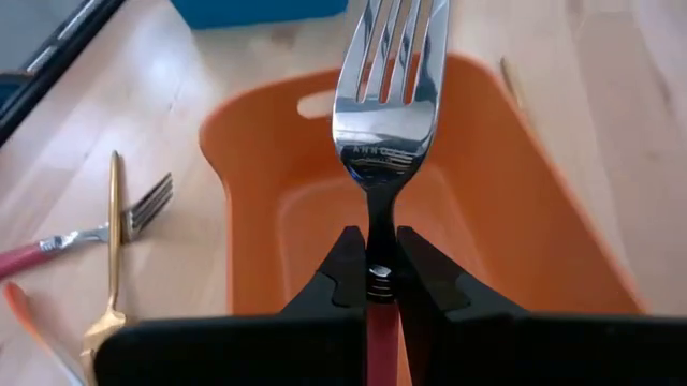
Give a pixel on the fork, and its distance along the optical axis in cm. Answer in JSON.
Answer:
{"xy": [389, 97], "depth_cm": 9.9}

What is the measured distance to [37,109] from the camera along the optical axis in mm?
321

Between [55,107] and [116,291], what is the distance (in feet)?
0.703

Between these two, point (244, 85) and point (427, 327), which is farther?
point (244, 85)

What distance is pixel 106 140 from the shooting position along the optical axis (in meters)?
0.287

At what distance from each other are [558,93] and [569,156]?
0.058 meters

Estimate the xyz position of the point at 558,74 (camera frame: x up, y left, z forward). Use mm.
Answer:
(91, -166, 265)

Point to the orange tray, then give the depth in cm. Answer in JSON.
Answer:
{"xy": [515, 204], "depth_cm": 16.8}

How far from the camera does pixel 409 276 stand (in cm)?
7.8

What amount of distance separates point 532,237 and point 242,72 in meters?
0.267

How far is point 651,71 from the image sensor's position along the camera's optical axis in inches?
10.10

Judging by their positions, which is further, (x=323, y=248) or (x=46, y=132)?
(x=46, y=132)

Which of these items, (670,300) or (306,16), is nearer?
(670,300)

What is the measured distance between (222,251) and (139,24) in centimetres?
31.1

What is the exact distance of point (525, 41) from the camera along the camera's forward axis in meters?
0.290

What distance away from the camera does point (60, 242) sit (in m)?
0.231

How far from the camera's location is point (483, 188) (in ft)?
0.613

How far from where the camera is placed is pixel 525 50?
0.930 ft

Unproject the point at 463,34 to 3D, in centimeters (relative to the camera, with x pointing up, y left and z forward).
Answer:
(13.9, -10.6, 30.4)
